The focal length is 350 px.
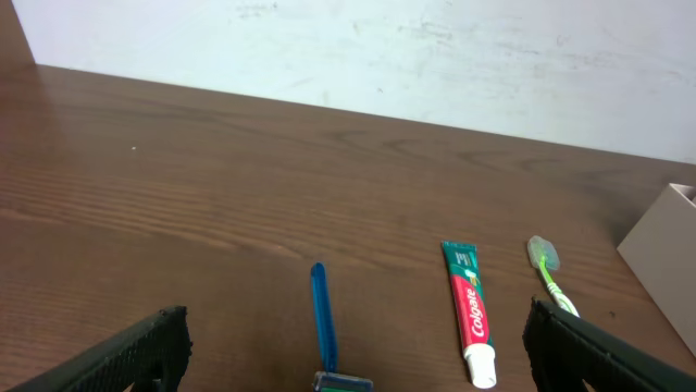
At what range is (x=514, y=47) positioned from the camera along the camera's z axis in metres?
0.520

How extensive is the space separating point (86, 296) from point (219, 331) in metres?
0.105

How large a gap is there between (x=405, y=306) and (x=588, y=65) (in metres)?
0.488

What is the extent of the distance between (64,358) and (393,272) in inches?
9.66

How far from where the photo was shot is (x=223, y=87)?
58.5 cm

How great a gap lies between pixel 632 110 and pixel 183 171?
67.7 cm

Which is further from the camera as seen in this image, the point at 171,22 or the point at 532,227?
the point at 171,22

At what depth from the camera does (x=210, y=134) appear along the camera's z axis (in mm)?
475

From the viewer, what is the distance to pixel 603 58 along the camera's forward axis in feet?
1.708

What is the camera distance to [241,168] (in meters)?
0.422

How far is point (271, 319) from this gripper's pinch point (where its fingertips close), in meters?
0.192

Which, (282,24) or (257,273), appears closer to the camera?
(257,273)

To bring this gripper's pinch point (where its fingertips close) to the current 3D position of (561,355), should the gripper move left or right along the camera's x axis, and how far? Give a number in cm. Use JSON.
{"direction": "right", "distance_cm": 4.6}

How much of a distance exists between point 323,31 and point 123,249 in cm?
39.8

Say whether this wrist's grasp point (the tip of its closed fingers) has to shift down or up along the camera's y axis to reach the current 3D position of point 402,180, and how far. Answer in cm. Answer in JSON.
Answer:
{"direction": "up", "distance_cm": 5.5}

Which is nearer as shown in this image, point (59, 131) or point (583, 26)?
point (59, 131)

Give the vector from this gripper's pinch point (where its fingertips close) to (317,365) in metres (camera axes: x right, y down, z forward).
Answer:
(-0.022, 0.083, 0.149)

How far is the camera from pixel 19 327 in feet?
0.774

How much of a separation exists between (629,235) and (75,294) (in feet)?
1.702

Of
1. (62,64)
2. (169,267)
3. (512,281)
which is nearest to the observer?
(169,267)

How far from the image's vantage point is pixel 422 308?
11.62 inches

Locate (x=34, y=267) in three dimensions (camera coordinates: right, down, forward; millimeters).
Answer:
(-249, 55, 275)

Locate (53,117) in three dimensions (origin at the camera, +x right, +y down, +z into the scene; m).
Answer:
(-0.390, -0.105, 0.458)

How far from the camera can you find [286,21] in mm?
517

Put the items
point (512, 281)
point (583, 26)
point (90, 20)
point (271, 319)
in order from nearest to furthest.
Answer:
point (271, 319)
point (512, 281)
point (583, 26)
point (90, 20)

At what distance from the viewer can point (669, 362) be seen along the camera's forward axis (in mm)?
287

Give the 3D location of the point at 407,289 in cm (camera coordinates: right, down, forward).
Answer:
(4.9, 8.1, 30.9)
